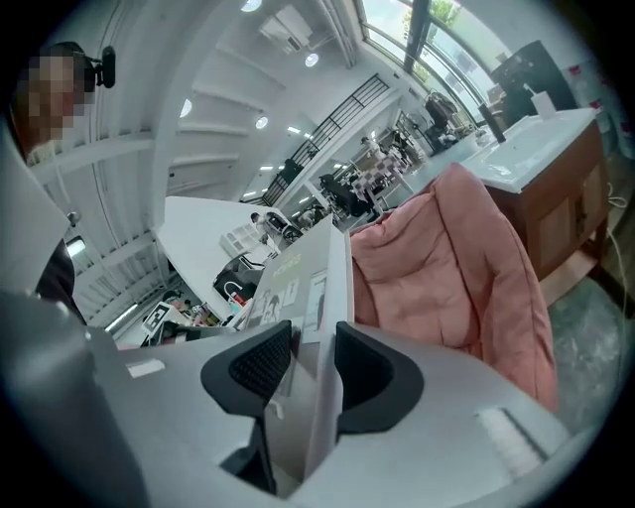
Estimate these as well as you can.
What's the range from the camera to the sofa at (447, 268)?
The z-distance from the camera to the sofa at (447, 268) is 0.37 meters.
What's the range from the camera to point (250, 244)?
The z-distance from the camera to point (250, 244) is 3.60 meters.
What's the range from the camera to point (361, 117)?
The z-distance from the camera to point (361, 117) is 4.31 meters.
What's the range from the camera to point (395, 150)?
The z-distance from the camera to point (395, 150) is 4.68 meters.
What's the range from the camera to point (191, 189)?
The z-distance from the camera to point (191, 189) is 5.12 meters.
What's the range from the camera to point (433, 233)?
The z-distance from the camera to point (433, 233) is 0.39 meters.
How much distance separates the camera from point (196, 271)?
From where the picture was taken, point (196, 271) is about 2.01 meters away.
